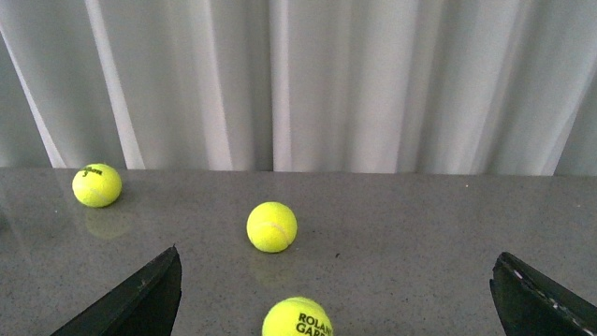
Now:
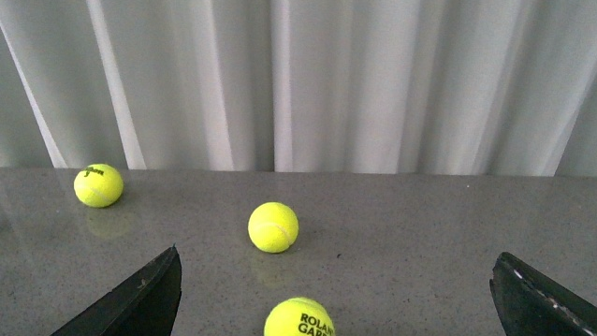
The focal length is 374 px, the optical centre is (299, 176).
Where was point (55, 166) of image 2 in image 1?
[54, 166]
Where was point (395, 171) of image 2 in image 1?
[394, 171]
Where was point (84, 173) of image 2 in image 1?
[83, 173]
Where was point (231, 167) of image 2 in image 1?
[230, 166]
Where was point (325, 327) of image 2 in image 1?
[323, 326]
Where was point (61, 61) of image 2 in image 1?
[59, 61]
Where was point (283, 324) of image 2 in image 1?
[282, 323]
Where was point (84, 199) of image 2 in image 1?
[83, 199]
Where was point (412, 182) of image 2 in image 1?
[410, 182]
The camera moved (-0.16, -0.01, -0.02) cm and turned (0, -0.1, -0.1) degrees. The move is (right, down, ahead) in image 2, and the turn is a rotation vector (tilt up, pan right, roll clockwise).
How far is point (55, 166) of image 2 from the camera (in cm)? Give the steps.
Same point in image 1: (54, 166)
Lens distortion: small
Without the rotation = (54, 166) rotated by (0, 0.1, 0.1) degrees = (55, 166)
Parallax in x = 55 - 55 = 0 px, too small to triangulate
Depth by eye ~ 71.8 cm
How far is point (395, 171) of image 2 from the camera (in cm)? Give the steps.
Same point in image 1: (394, 171)
Lens distortion: small
Without the rotation = (394, 171) rotated by (0, 0.1, 0.1) degrees = (395, 171)
Parallax in x = 395 - 395 = 0 px, too small to triangulate
Depth by eye ~ 71.3 cm
